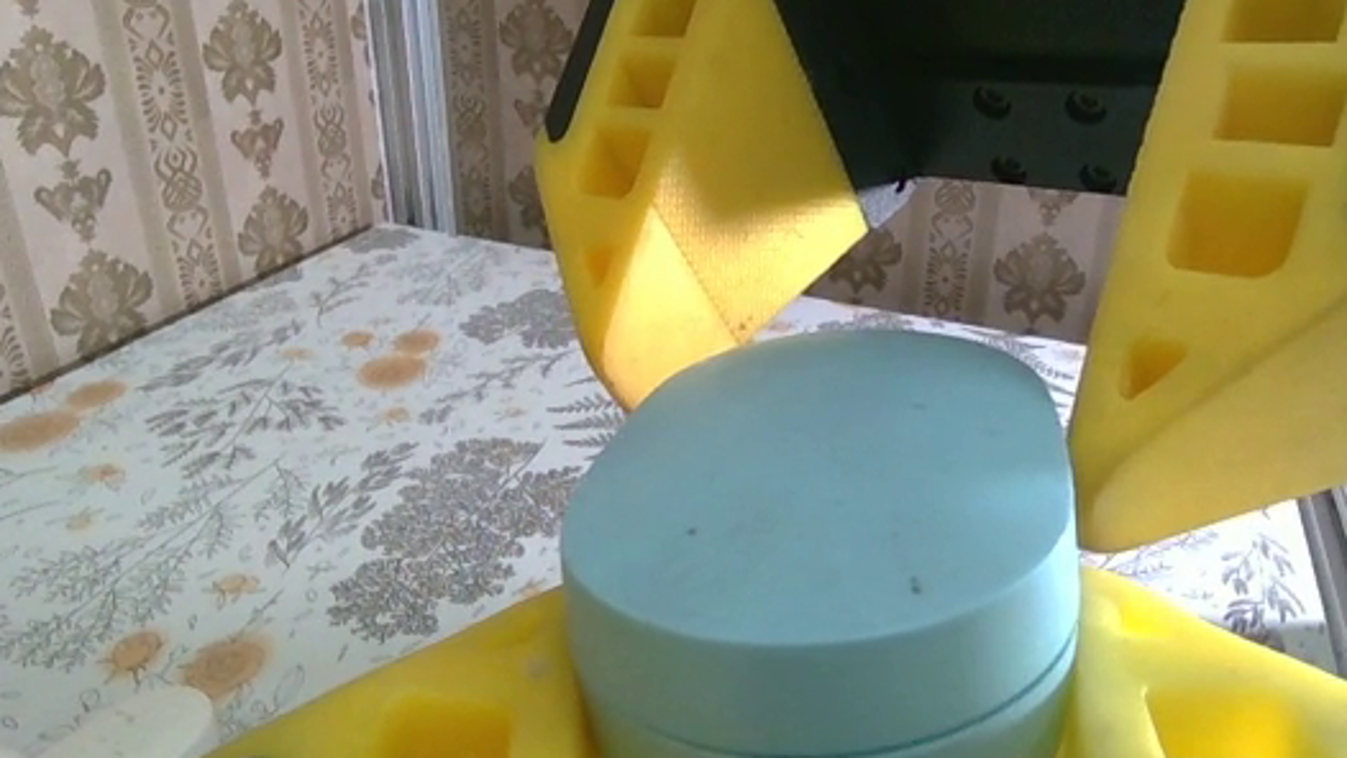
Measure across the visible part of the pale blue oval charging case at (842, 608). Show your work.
Physical size ≈ 3.8 cm
Opposite edges: (567, 608), (1079, 608)
Size in pixels = 1079 - 567 = 512 px
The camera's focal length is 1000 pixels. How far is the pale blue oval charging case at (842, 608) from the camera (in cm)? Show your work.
Depth = focal length × physical size / size in pixels = 1000 × 3.8 / 512 = 7.4 cm
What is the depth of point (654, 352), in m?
0.128
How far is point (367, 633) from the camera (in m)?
0.416
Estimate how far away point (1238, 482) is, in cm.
9.2
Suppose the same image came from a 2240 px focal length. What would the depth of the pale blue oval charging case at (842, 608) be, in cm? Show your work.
Depth = focal length × physical size / size in pixels = 2240 × 3.8 / 512 = 16.6 cm
